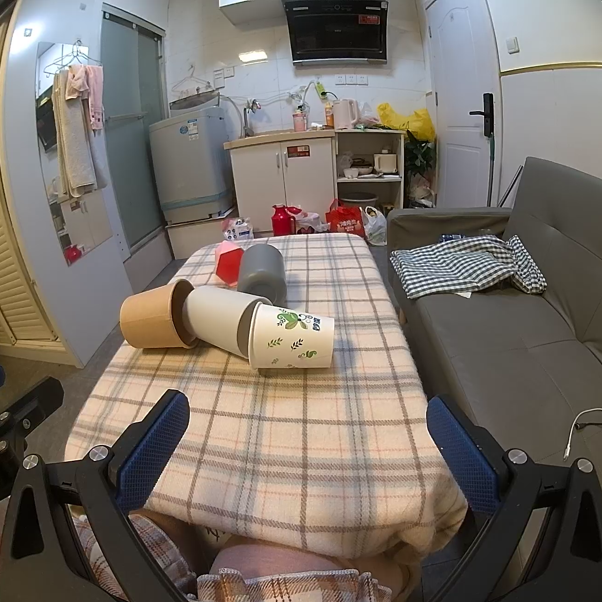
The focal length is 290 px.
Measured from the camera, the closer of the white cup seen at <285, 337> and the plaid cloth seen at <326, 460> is the plaid cloth.
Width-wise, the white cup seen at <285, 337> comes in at eight centimetres.
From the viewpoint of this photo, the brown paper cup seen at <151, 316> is thirty centimetres away.
